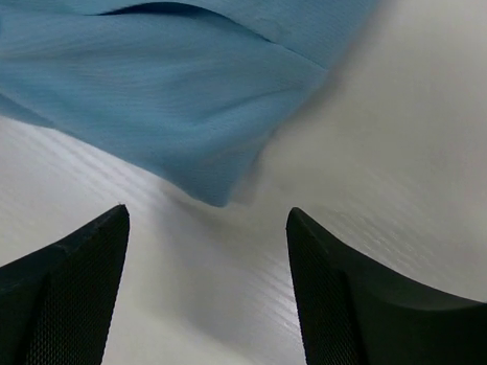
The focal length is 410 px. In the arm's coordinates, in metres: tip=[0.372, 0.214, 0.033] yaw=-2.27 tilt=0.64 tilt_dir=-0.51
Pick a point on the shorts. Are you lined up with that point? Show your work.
Shorts: pixel (139, 52)
Where the gripper would land if lowered straight down: (212, 207)
Error right in the image ≈ -0.023 m
Error up in the image ≈ 0.060 m
Image right, in the arm's axes = (cos(yaw), sin(yaw)) = (cos(-2.27), sin(-2.27)) = (-0.644, -0.765)
Image up, in the arm's axes = (-sin(yaw), cos(yaw)) = (0.765, -0.644)
Move = error right * image right + error up * image up = -0.023 * (-0.644, -0.765) + 0.060 * (0.765, -0.644) = (0.061, -0.021) m
New position = tip + move = (0.372, 0.214) + (0.061, -0.021) = (0.433, 0.193) m
Length of the move = sqrt(0.061^2 + (-0.021)^2) = 0.065 m
Lined up (within 0.02 m)? 0.065 >= 0.02, so no
